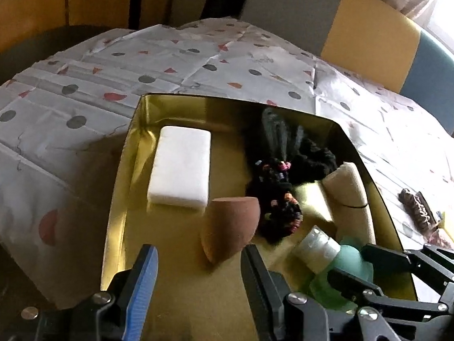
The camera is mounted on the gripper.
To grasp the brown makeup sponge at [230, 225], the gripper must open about 5 cm.
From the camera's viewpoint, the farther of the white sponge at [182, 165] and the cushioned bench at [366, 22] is the cushioned bench.
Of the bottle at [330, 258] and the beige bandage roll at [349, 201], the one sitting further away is the beige bandage roll.
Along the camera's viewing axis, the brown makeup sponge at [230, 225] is 20 cm out.
